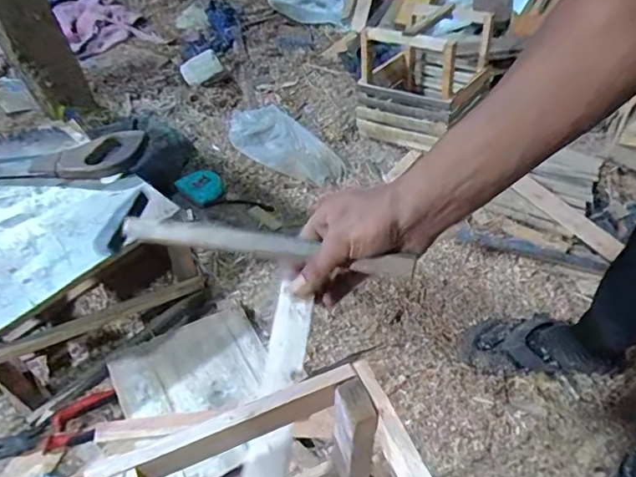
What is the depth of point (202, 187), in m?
1.01
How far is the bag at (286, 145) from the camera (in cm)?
113.7
